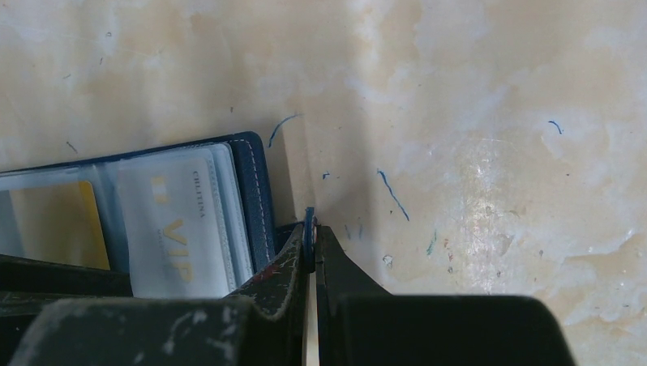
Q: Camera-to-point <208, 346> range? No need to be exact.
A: Approx. 31 millimeters.
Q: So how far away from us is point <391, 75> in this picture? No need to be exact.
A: Approx. 139 millimeters.
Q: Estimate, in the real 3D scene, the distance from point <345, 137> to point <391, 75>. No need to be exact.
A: Approx. 30 millimeters.
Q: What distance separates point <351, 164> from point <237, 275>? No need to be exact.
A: Approx. 65 millimeters.
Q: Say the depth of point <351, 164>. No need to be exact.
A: Approx. 146 millimeters.
